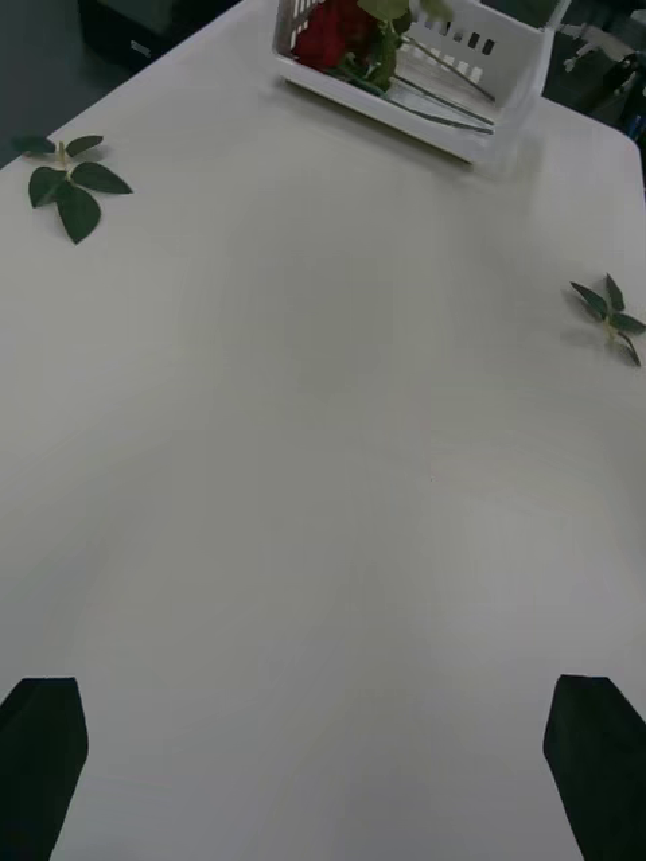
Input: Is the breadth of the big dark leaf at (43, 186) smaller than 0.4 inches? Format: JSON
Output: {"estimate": false}
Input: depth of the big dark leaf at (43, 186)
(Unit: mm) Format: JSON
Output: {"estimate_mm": 504}
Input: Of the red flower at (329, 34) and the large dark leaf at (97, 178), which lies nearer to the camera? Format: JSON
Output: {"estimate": "large dark leaf"}
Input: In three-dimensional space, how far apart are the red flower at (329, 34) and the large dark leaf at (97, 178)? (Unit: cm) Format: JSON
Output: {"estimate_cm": 39.8}
